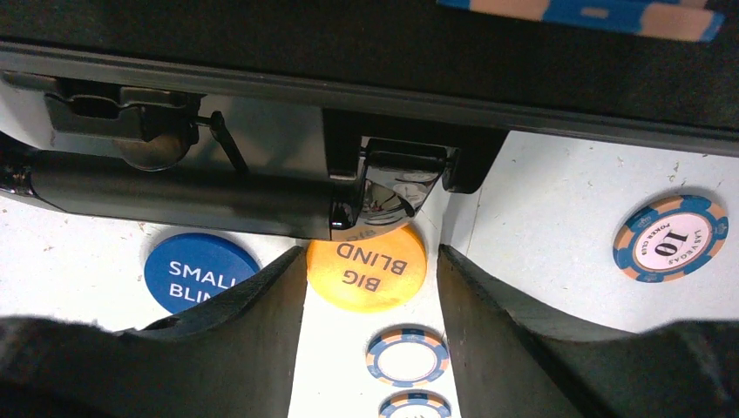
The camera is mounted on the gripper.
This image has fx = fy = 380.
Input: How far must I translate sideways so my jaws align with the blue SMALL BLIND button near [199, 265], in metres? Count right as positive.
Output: -0.070
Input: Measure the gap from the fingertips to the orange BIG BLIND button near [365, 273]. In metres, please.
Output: 0.008
